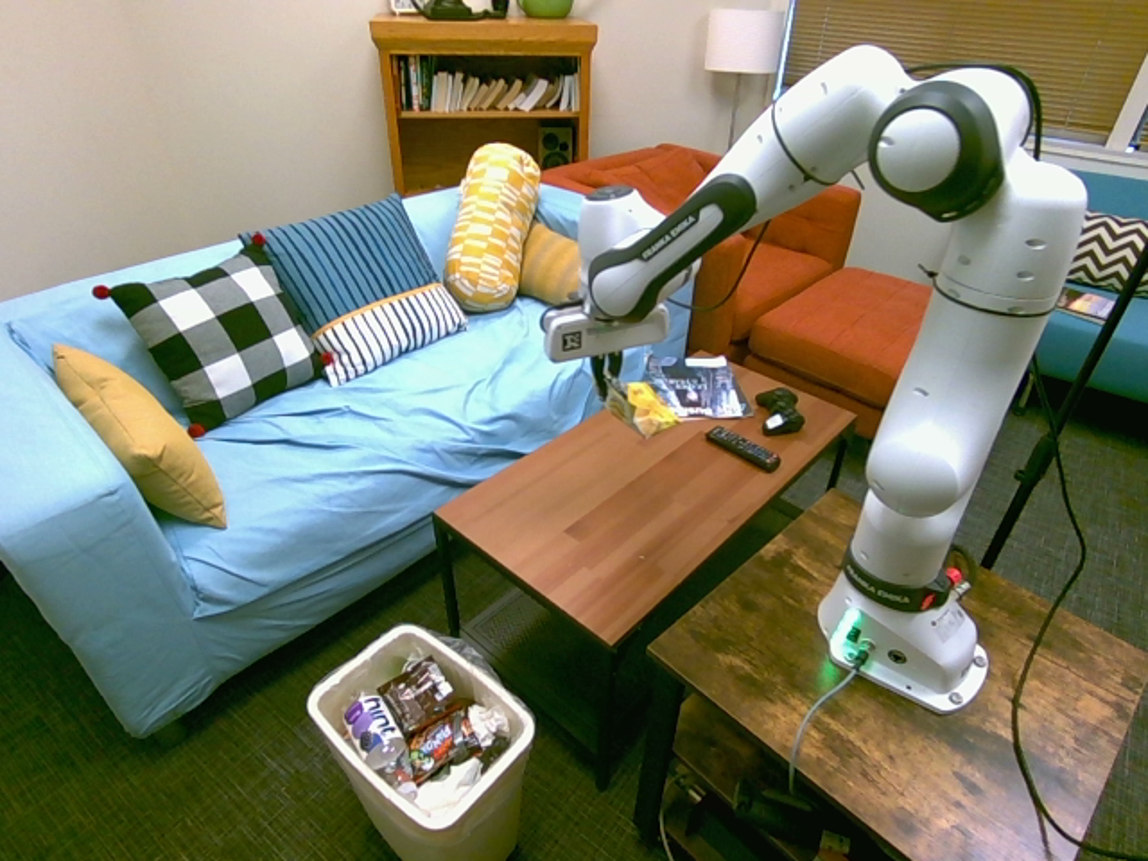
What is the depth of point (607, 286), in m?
0.897
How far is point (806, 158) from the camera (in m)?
0.735
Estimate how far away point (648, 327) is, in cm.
111.9
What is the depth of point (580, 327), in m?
1.077
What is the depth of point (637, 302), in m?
0.893
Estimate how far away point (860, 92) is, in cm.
68.1
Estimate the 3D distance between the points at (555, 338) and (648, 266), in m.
0.249
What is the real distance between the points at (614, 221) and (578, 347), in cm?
21.0
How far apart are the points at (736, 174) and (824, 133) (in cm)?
10.0
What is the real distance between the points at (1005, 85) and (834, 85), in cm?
14.6
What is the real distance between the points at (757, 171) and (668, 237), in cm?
12.1
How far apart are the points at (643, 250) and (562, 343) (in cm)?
26.3
